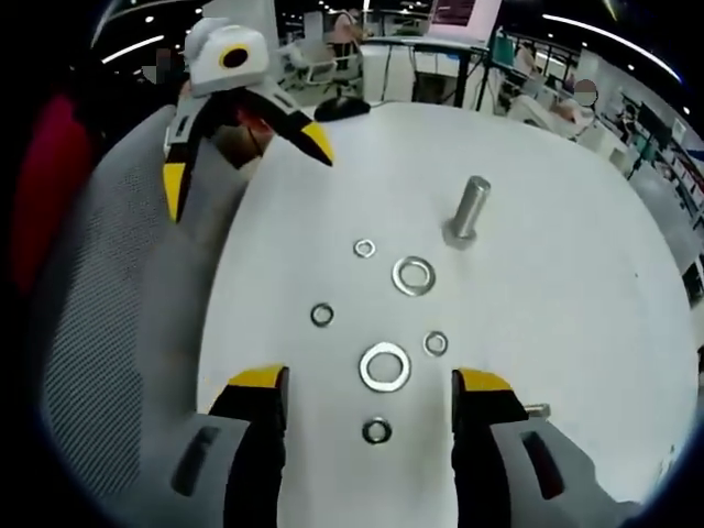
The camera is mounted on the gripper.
The depth of the point at (x=319, y=134) minus the depth of the point at (x=189, y=133) comes out to 3 inches.
Measured from the camera, the point at (x=362, y=344) is 6 inches away.
The point at (x=496, y=289) is at a depth of 7 inches.
In camera coordinates, the point at (x=306, y=344) has a depth of 6 inches.
Of the point at (x=395, y=121) and the point at (x=523, y=367), nearest the camera position is the point at (x=523, y=367).
From the point at (x=362, y=344) to the point at (x=395, y=121) it is 15 inches.
